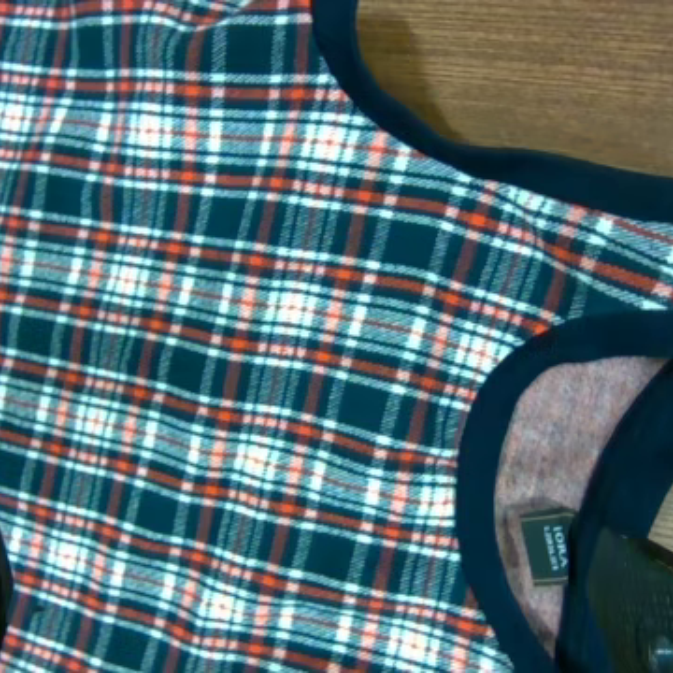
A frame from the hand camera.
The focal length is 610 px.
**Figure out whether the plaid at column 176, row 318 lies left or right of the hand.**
left

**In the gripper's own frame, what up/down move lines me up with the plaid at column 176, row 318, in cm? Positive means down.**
4.4

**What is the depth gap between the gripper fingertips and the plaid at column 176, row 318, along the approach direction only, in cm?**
19.8

